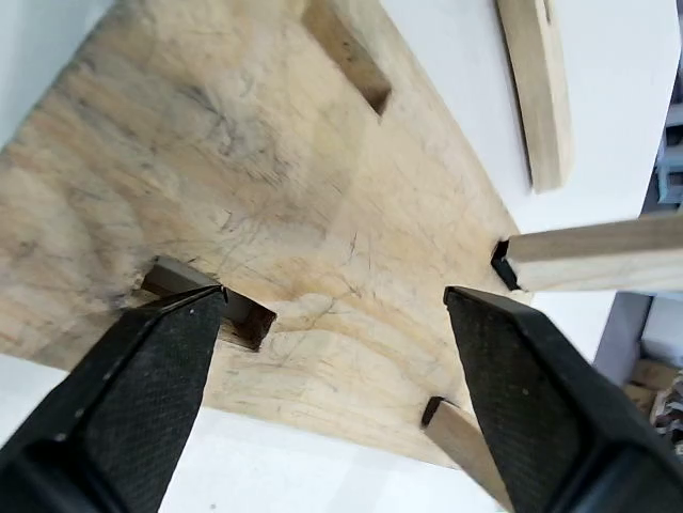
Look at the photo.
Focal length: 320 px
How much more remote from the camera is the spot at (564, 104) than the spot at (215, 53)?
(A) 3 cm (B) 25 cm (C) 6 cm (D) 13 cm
D
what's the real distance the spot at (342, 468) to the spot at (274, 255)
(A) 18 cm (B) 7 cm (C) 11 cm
C
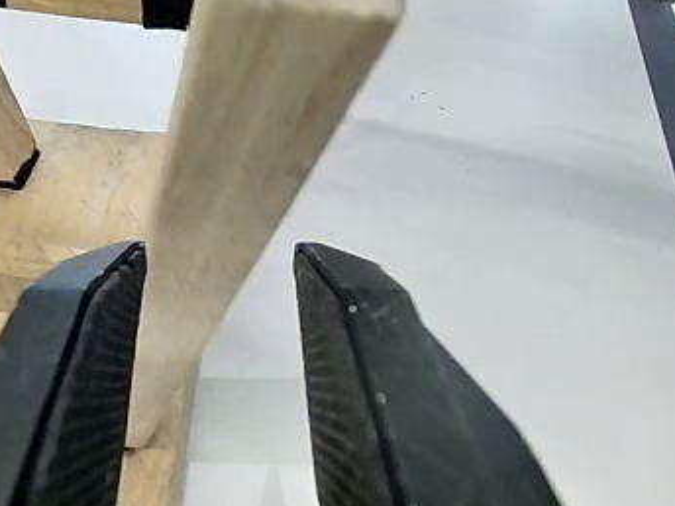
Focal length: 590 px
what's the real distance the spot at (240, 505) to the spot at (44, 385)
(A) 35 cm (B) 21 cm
B
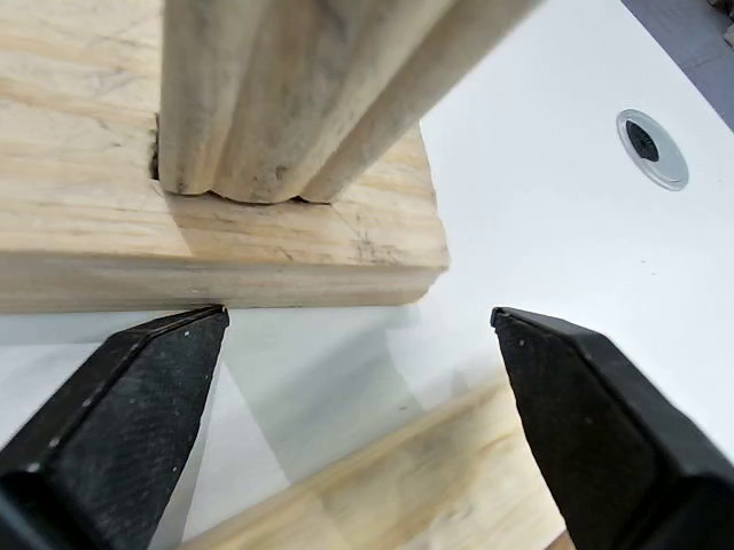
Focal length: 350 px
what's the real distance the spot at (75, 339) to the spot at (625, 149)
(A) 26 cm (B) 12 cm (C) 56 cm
A
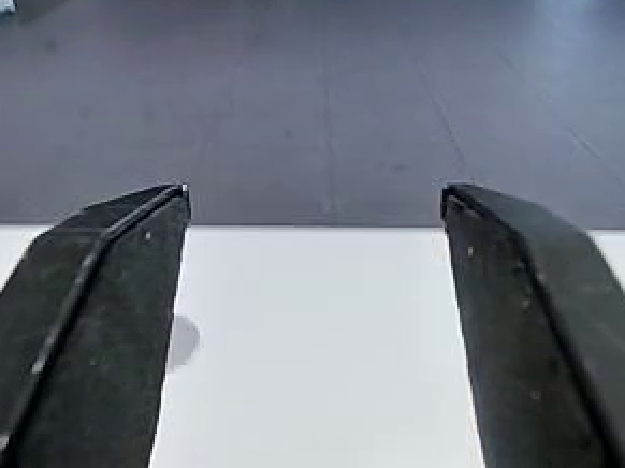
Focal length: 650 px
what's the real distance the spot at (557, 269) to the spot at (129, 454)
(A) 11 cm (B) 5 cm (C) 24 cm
B
